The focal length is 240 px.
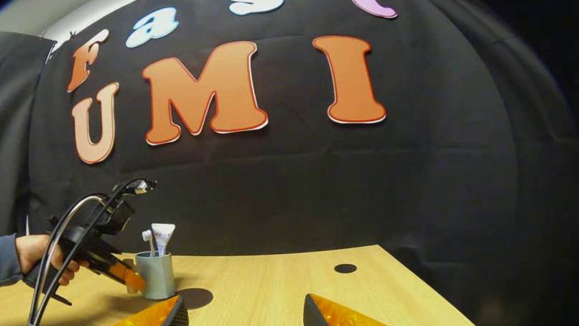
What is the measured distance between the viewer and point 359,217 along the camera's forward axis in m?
0.571

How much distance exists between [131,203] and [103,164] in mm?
197

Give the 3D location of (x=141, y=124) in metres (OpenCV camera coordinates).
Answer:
(-0.425, -0.151, 0.574)

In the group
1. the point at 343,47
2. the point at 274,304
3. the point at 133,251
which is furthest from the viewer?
the point at 133,251

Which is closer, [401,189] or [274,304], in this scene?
[274,304]

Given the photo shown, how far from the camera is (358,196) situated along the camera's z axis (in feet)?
1.854

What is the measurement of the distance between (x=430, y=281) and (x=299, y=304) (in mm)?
534

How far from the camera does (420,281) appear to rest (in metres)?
0.348

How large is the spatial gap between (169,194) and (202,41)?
53.1cm

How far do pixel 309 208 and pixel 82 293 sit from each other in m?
0.605

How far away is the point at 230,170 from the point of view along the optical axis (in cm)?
57.0

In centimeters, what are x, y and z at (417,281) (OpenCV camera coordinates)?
(27.5, 24.3, 35.2)

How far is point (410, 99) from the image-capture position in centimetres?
53.6

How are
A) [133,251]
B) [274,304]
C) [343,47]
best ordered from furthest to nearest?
[133,251] > [343,47] > [274,304]

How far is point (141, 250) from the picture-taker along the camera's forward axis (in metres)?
0.587

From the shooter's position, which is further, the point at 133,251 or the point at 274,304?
the point at 133,251

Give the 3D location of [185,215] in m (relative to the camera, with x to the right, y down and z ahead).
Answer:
(-0.291, 0.164, 0.582)

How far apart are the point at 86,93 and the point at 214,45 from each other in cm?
55.2

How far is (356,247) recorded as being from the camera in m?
0.578

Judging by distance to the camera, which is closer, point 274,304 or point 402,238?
point 274,304

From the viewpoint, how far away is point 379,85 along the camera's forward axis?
1.765 feet

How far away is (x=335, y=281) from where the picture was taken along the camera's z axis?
1.295 feet

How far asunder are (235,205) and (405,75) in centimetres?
62.3
